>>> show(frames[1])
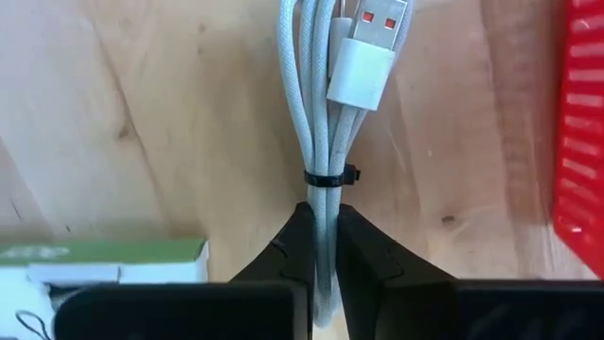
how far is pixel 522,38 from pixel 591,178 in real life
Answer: Taking depth into account, pixel 591,178 and pixel 522,38 are 4.8 cm apart.
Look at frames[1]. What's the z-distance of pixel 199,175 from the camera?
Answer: The photo places pixel 199,175 at a depth of 10.8 cm.
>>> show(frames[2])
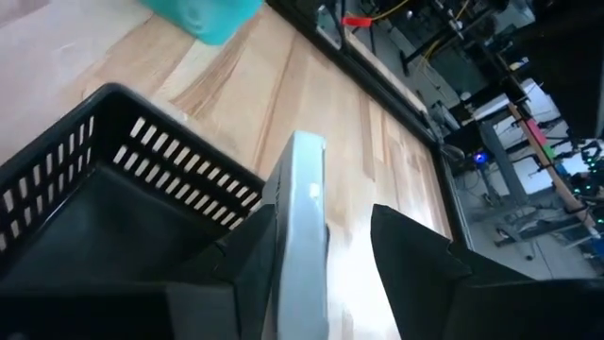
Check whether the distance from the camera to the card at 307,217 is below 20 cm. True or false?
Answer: True.
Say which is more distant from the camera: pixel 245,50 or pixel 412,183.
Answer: Seen from the camera, of pixel 245,50 and pixel 412,183 the further one is pixel 412,183.
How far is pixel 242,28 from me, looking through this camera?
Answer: The photo places pixel 242,28 at a depth of 36.5 cm.
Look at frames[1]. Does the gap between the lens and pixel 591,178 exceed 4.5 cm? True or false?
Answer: True.
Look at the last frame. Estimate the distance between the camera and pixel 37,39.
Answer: Pixel 37,39 has a depth from the camera of 19.3 cm.
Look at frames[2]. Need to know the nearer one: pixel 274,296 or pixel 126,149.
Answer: From the camera's viewpoint, the closer of pixel 274,296 and pixel 126,149 is pixel 274,296.
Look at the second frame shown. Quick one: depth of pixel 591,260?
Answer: Pixel 591,260 has a depth from the camera of 454.4 cm.
